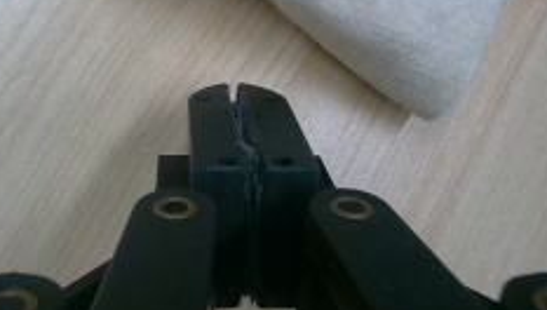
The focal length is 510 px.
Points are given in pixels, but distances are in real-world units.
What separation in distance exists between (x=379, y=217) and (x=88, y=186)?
0.063 m

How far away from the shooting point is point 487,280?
0.428ft

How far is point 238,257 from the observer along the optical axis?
0.265 ft

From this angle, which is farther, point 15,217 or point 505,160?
point 505,160

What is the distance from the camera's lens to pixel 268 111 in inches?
3.65

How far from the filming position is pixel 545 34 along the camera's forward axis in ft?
0.456

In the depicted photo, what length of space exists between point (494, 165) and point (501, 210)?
0.036 ft

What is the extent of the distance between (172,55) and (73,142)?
2.9cm

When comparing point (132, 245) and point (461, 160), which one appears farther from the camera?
point (461, 160)

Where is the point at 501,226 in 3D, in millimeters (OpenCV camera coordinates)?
(54, 17, 132)

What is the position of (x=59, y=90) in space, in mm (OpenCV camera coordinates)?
(-46, -14, 105)

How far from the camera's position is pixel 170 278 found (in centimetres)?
6.0

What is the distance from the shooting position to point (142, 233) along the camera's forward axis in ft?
0.218

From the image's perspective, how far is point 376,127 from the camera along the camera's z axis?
4.91 inches

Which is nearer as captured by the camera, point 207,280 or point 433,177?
point 207,280

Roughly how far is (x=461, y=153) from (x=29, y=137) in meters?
0.101

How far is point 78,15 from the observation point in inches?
4.21

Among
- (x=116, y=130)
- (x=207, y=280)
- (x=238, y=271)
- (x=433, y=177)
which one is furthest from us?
(x=433, y=177)

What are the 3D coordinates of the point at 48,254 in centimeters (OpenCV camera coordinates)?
(-4.8, 2.1, 10.3)

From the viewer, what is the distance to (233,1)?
0.383ft

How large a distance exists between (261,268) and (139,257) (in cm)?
2.5

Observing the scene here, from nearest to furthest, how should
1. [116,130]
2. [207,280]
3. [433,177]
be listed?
[207,280], [116,130], [433,177]

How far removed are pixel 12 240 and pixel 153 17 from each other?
57mm
